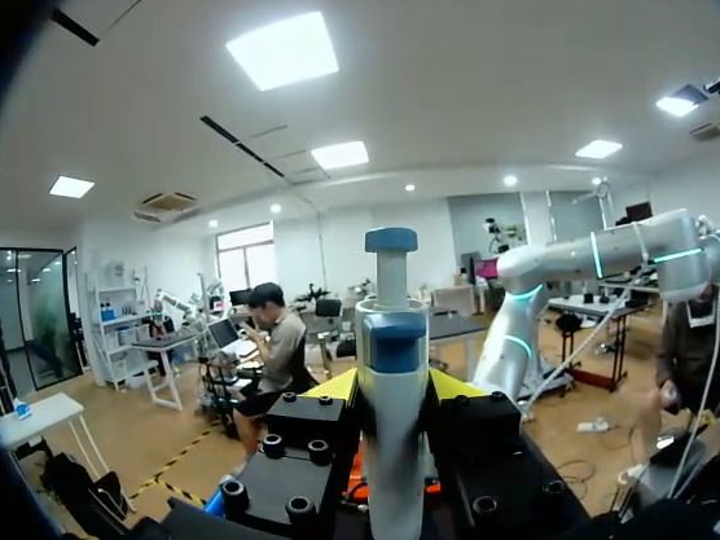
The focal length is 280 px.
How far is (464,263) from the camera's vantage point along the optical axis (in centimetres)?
512.8

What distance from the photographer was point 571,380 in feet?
5.670

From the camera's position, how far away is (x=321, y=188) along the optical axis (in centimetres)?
404.7

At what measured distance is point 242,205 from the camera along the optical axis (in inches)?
159.72

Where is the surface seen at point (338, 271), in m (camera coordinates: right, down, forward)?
(-0.410, 0.026, 5.276)

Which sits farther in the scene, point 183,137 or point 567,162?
point 567,162

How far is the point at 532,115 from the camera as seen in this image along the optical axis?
6.933 ft

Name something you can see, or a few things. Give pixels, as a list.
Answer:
- grey pipette (391, 373)

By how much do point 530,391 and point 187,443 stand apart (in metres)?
2.948

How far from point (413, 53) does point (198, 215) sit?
4.061 metres

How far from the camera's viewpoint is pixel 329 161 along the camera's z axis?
3.139 meters

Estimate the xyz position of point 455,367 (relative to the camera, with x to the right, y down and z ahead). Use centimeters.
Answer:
(107.9, 113.3, 290.6)

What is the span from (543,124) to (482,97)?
3.411 ft

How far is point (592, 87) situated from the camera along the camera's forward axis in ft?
4.415

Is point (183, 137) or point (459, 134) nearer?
point (183, 137)

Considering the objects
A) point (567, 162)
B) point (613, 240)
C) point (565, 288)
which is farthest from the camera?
point (565, 288)

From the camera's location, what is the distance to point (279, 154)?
2.798 meters

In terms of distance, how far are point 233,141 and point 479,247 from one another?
4710 millimetres
